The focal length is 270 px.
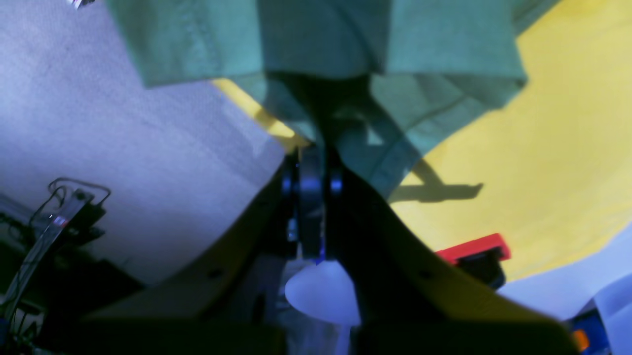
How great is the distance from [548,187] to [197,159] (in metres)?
0.206

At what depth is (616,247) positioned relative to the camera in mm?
215

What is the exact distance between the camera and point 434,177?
15.6 cm

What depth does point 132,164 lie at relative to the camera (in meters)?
0.152

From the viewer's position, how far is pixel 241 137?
135 mm

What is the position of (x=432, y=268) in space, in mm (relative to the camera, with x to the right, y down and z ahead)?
(26, 20, 61)

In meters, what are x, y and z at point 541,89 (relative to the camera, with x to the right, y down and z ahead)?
(0.099, -0.039, 0.117)

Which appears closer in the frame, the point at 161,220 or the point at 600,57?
the point at 600,57

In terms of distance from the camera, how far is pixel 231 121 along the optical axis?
12.8 centimetres

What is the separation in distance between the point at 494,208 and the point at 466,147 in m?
0.064

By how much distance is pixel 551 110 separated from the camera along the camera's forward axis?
4.92 inches

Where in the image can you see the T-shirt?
(321,45)

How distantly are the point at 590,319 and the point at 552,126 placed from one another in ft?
1.227

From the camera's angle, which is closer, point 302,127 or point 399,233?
point 399,233

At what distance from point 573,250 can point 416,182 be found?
6.82 inches

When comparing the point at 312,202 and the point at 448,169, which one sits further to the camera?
the point at 448,169

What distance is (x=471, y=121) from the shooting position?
0.125 meters

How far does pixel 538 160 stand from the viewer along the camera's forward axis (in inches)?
5.79
